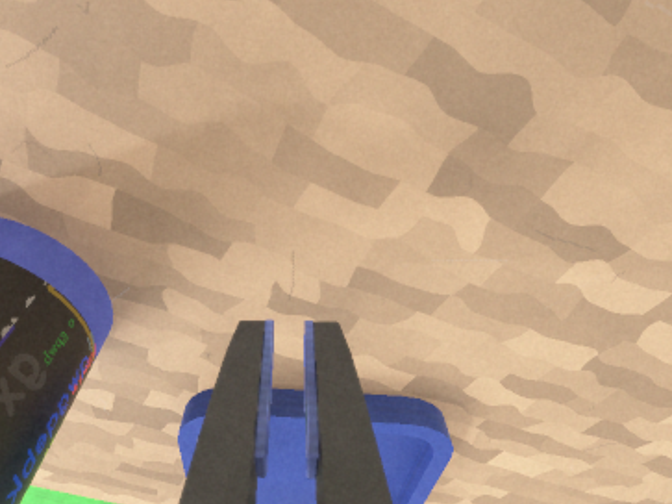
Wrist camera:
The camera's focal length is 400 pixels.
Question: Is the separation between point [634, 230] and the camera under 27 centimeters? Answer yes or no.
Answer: yes

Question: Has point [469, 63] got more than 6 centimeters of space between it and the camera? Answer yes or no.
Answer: yes

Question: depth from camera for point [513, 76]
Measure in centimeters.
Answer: Estimated at 9.5 centimeters.

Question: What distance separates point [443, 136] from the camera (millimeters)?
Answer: Point [443, 136] sits about 102 millimeters away.

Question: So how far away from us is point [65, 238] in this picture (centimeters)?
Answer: About 11.0 centimeters.

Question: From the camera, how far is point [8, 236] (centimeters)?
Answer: 10.1 centimeters.

